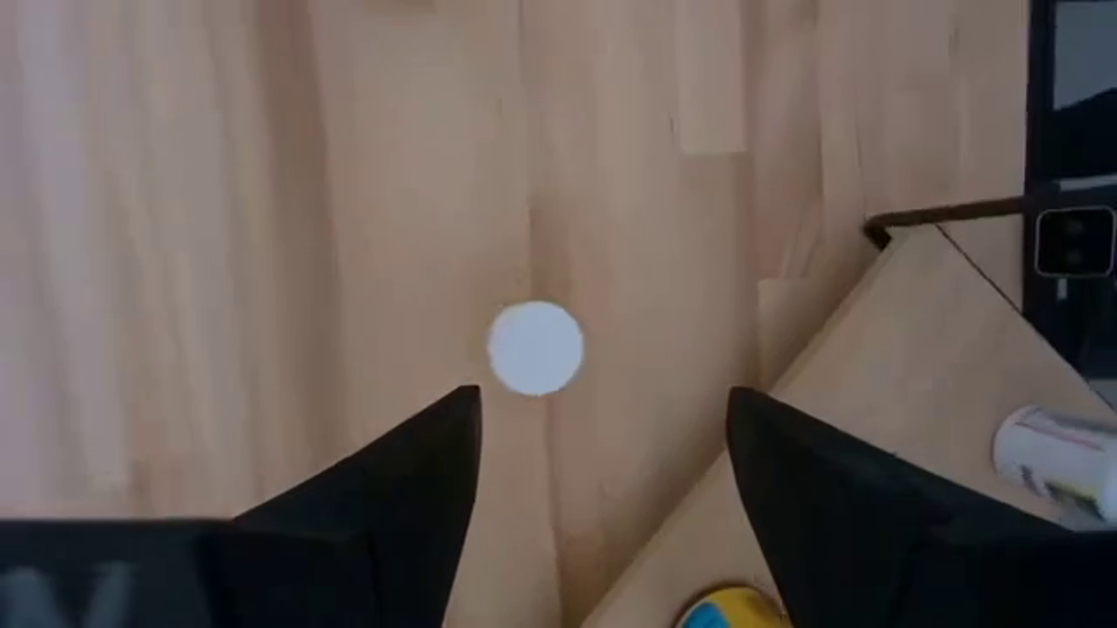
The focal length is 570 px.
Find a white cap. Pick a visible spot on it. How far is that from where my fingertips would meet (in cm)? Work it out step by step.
Where the fingertips would meet: at (614, 417), depth ≈ 11.0 cm
White cap: at (536, 348), depth ≈ 26.8 cm
Forward = object depth - fingertip depth = 26.8 - 11.0 = 15.8 cm
Right of the fingertips ≈ -2.2 cm
Down from the fingertips ≈ -0.5 cm
Total distance = sqrt(forward^2 + right^2 + down^2) = sqrt(15.8^2 + (-2.2)^2 + (-0.5)^2) = 16.0 cm
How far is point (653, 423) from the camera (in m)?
0.350
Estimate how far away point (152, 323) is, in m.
0.301
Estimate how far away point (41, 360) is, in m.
0.294
